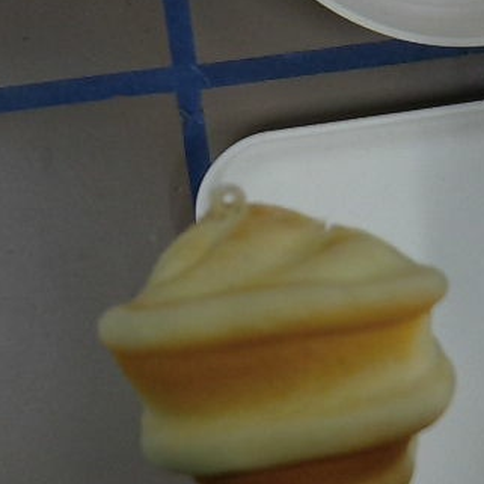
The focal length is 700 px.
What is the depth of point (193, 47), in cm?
28.4
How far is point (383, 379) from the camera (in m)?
0.105
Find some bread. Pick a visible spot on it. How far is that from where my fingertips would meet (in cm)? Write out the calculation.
Where the fingertips would meet: at (282, 472), depth ≈ 16.0 cm
Bread: at (282, 359), depth ≈ 10.2 cm
Ahead = object depth - fingertip depth = 10.2 - 16.0 = -5.8 cm
Right of the fingertips ≈ -0.4 cm
Down from the fingertips ≈ -3.7 cm
Straight-line distance = sqrt(ahead^2 + right^2 + down^2) = sqrt((-5.8)^2 + (-0.4)^2 + (-3.7)^2) = 6.9 cm
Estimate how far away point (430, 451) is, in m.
0.342
